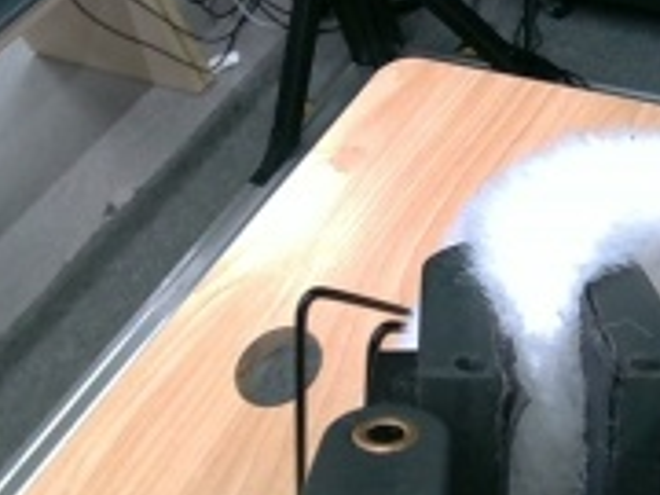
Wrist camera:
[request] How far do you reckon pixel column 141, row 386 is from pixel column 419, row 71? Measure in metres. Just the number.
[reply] 0.3
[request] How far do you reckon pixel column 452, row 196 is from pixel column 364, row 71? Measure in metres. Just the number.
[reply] 1.1
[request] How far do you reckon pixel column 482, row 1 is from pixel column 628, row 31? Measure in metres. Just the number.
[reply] 0.3
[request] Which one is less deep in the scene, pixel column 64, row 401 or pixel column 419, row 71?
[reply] pixel column 419, row 71
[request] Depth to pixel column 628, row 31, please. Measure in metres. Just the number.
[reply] 1.4
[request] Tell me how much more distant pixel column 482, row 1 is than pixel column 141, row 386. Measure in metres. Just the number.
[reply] 1.2
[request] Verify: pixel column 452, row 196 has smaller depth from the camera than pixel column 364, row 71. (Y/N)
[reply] Y.
